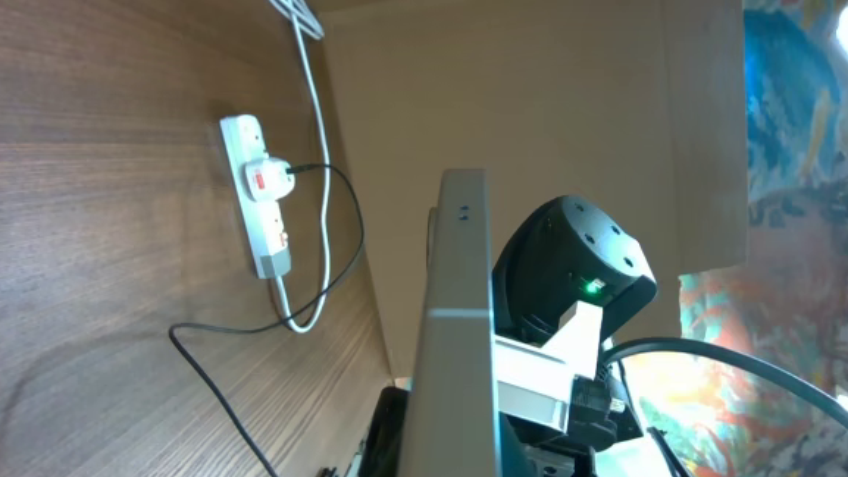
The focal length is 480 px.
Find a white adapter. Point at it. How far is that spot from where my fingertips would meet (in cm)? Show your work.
Where the fingertips would meet: at (459, 430), depth ≈ 9.5 cm
White adapter: at (246, 146), depth ≈ 57.7 cm
Ahead = object depth - fingertip depth = 57.7 - 9.5 = 48.2 cm
Right of the fingertips ≈ -26.4 cm
Down from the fingertips ≈ -17.6 cm
Distance = √(ahead² + right² + down²) = √(48.2² + (-26.4)² + (-17.6)²) = 57.7 cm
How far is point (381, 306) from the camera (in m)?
1.059
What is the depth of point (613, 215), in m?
0.946
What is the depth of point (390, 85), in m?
0.926
